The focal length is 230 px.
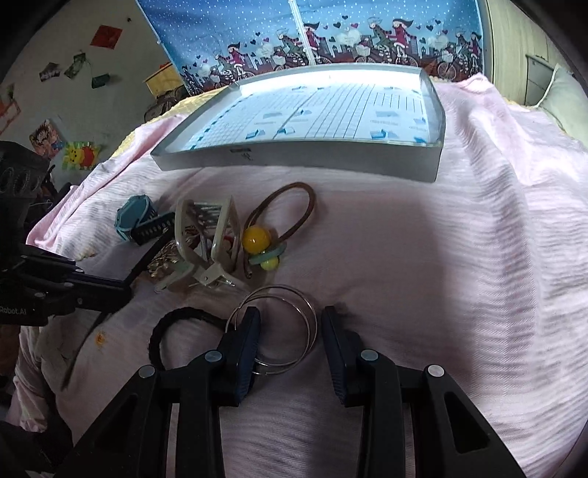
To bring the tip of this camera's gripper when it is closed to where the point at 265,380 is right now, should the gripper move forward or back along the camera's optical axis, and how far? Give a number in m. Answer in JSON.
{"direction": "back", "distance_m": 0.036}

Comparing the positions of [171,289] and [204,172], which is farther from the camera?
[204,172]

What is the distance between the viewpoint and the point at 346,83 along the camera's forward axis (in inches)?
10.51

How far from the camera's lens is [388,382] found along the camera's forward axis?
6.0 cm

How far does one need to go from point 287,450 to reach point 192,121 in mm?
419

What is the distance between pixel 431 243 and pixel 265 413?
122mm

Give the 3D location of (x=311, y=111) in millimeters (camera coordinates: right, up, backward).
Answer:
(25, 178, -237)

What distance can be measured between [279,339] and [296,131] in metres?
0.209

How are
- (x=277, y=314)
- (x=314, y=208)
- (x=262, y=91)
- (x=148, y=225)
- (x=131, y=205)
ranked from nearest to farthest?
1. (x=277, y=314)
2. (x=314, y=208)
3. (x=148, y=225)
4. (x=131, y=205)
5. (x=262, y=91)

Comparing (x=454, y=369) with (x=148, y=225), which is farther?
(x=148, y=225)

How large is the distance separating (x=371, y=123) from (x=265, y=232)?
0.169m

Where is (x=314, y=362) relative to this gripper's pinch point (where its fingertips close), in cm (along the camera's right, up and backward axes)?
(1.0, -1.1, 3.5)

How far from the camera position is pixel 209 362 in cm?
7.1

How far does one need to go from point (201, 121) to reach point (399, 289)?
383mm

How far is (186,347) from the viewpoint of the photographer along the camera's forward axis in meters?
0.101

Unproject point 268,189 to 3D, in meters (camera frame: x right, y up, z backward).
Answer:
(-0.019, 0.055, -0.179)

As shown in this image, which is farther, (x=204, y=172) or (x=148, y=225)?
(x=204, y=172)

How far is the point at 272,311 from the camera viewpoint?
11.4 cm

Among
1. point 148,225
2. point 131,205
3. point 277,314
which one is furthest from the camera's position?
point 131,205

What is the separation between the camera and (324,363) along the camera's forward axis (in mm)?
92

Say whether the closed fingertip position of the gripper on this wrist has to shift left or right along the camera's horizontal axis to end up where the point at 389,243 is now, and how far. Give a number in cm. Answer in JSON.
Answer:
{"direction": "right", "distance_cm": 5.4}

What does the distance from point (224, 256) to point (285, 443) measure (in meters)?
0.098

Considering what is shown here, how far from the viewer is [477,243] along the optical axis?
0.100 m

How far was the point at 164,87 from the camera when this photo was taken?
105.6 centimetres

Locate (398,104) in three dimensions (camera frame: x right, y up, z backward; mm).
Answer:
(130, 183, -205)

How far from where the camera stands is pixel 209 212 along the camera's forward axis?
0.389 feet

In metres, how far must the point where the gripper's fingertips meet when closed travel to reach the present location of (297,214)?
0.070
